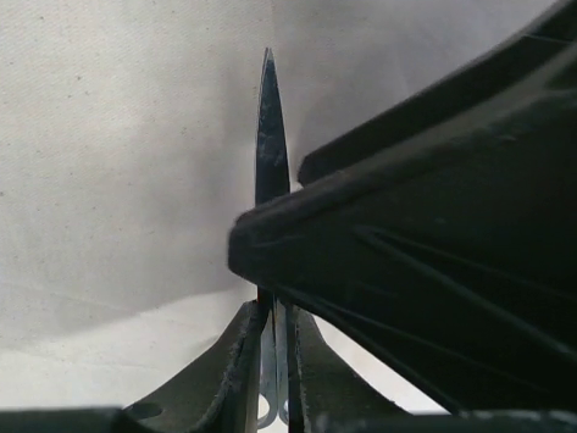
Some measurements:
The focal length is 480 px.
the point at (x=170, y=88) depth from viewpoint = 129 mm
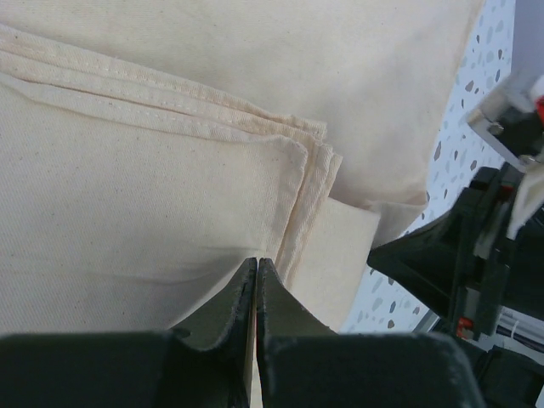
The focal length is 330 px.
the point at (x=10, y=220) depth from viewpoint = 107 mm
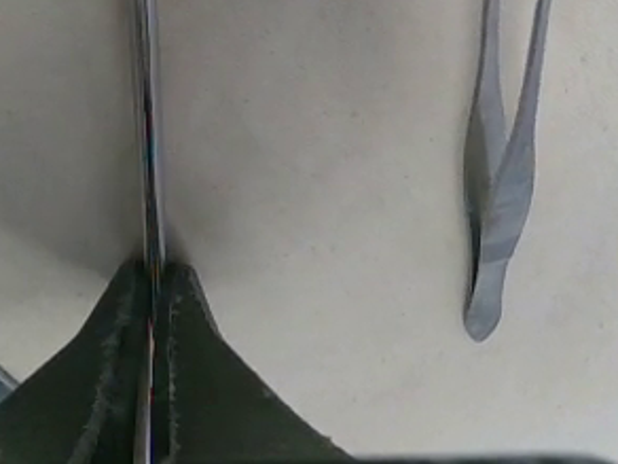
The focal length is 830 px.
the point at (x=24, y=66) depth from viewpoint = 110 mm
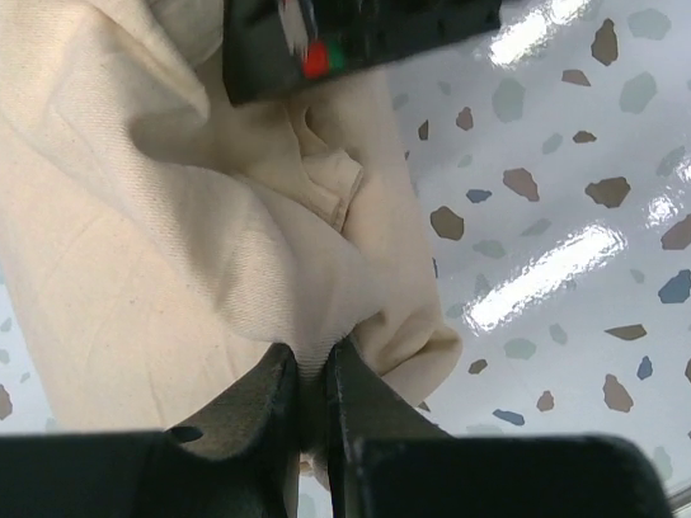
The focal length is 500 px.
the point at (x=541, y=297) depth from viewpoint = 246 mm
